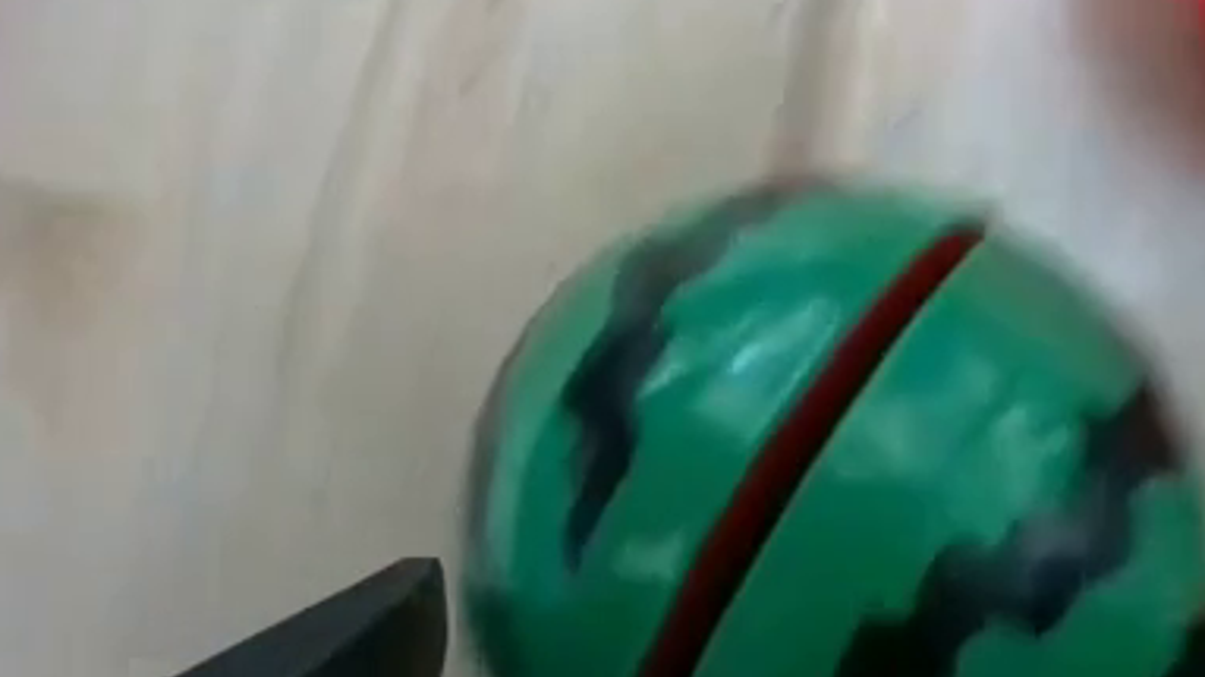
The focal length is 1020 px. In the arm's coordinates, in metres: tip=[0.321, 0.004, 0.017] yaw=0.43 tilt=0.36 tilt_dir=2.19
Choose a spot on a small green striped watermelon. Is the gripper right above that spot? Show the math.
Small green striped watermelon: pixel (841, 546)
Where the gripper would land: (785, 606)
Error right in the image ≈ 0.003 m
Error up in the image ≈ 0.012 m
Image right, in the arm's axes = (cos(yaw), sin(yaw)) = (cos(0.43), sin(0.43)) = (0.909, 0.417)
Image up, in the arm's axes = (-sin(yaw), cos(yaw)) = (-0.417, 0.909)
Move = error right * image right + error up * image up = 0.003 * (0.909, 0.417) + 0.012 * (-0.417, 0.909) = (-0.002, 0.012) m
Target = tip + move = (0.321, 0.004) + (-0.002, 0.012) = (0.319, 0.016) m
Length of the move = sqrt((-0.002)^2 + 0.012^2) = 0.012 m
Lined up (within 0.02 m)? 0.012 < 0.02, so yes
